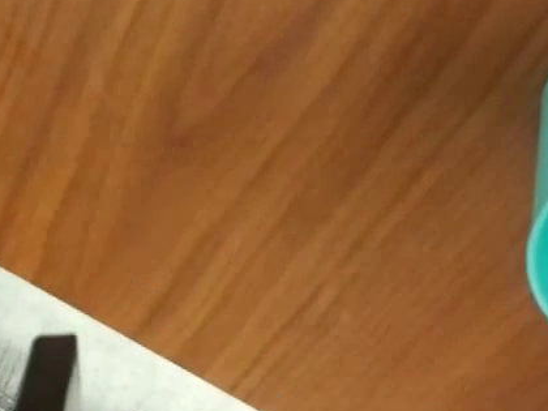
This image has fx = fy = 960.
Q1. Estimate how far the spot at [458, 397] lies from the spot at [287, 362] in the physical scene.
A1. The distance of the spot at [287, 362] from the spot at [458, 397] is about 51 mm.

Q2. Is the spot at [78, 240] set back farther from the camera than the spot at [299, 28]? Yes or no?
A2. Yes

Q3. What's the distance from my viewpoint to the spot at [427, 249]?
A3. Along the camera's viewing axis, the spot at [427, 249] is 263 mm out.

Q4. how much farther is the spot at [287, 362] compared to the spot at [73, 31]
A4. Depth-wise, the spot at [287, 362] exceeds the spot at [73, 31] by 44 mm.

Q5. How far does the spot at [299, 28] sit from the spot at [517, 300]?
A5. The real-world distance between the spot at [517, 300] and the spot at [299, 28] is approximately 95 mm.

Q6. distance camera the spot at [458, 397]
A6. The distance between the camera and the spot at [458, 397] comes out to 288 mm.

Q7. how far away is the spot at [517, 300] from the camera in this shot
A7. The depth of the spot at [517, 300] is 266 mm.

